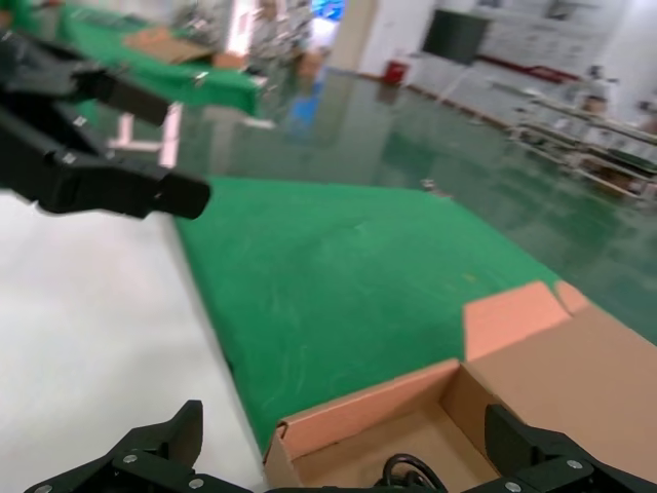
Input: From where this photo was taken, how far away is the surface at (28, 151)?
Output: ~0.154 meters
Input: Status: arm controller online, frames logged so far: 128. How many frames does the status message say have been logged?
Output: The status message says 128 frames have been logged.
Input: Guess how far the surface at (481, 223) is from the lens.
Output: ~0.807 meters
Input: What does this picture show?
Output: It shows black robot gripper parts around a table with green and white surfaces and an open cardboard box holding a black cable, with a blurry workshop-like room behind.
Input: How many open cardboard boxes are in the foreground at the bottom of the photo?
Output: There is one open cardboard box in the foreground.
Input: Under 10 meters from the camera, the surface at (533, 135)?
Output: yes
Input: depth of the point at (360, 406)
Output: ~0.295 meters
